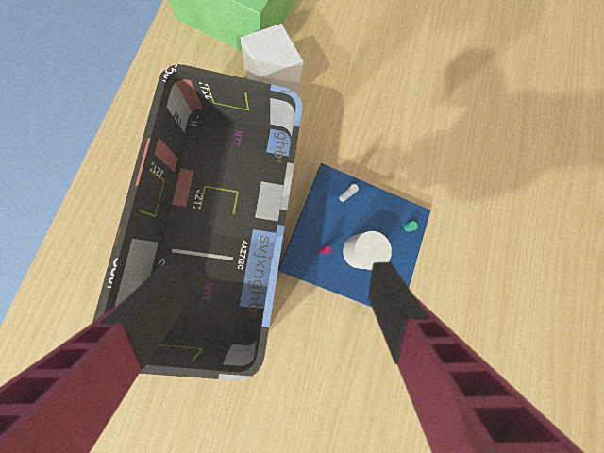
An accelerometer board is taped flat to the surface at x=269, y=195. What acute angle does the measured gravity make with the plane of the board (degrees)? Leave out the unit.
90
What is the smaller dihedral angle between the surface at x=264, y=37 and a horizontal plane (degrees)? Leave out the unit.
0
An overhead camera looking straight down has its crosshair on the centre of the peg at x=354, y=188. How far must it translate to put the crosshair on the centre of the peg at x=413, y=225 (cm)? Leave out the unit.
6.1
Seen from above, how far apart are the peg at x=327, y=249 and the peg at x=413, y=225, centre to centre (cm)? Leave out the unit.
7.7
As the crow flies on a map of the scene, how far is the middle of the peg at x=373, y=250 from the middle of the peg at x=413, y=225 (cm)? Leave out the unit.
4.9
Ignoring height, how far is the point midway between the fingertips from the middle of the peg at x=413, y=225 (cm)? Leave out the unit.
11.7
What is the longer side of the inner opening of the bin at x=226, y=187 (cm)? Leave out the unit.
17.0
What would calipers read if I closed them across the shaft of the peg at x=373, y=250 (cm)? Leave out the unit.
2.7
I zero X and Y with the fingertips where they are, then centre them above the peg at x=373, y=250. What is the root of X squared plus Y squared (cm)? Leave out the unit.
6.9
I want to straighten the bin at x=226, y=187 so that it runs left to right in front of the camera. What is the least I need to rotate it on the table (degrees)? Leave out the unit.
82
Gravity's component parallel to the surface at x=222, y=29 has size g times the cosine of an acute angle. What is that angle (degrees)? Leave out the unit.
0
